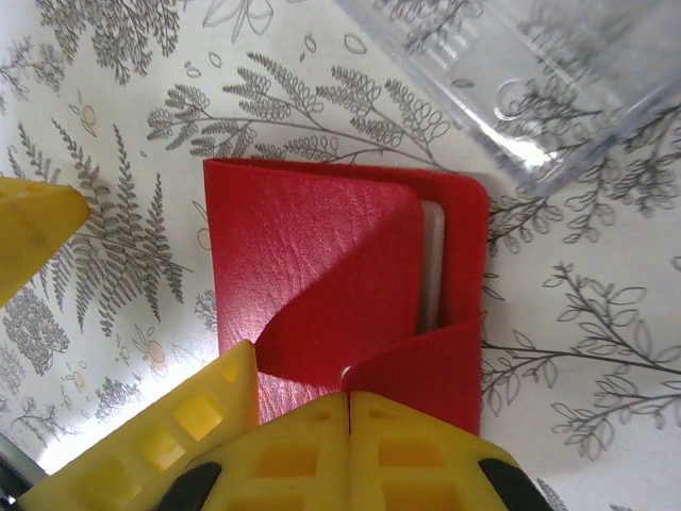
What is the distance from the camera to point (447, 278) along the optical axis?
0.100 m

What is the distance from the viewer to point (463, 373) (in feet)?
0.321

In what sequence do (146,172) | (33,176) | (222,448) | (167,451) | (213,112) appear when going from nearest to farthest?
(222,448), (167,451), (213,112), (146,172), (33,176)

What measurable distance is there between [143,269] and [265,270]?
0.079 m

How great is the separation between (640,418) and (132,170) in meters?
0.174

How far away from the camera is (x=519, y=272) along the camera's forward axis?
96 millimetres

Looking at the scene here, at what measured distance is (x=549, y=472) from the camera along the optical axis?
10.4 centimetres

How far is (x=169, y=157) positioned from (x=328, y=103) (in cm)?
6.7

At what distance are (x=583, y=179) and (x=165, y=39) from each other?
0.423ft

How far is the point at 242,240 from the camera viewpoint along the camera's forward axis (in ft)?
0.390

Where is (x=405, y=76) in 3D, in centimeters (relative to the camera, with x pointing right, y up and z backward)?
(1.5, 4.2, -9.8)

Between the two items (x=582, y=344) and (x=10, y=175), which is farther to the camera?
(x=10, y=175)

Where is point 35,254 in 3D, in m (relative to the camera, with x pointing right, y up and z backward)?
(-0.118, 0.000, -0.157)

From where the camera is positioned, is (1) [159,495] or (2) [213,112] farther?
(2) [213,112]

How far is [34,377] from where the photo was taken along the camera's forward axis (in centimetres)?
25.4

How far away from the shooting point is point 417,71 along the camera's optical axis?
96 mm

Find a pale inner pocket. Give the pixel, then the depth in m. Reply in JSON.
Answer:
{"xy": [431, 266], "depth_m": 0.098}

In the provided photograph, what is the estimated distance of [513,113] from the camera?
89 millimetres
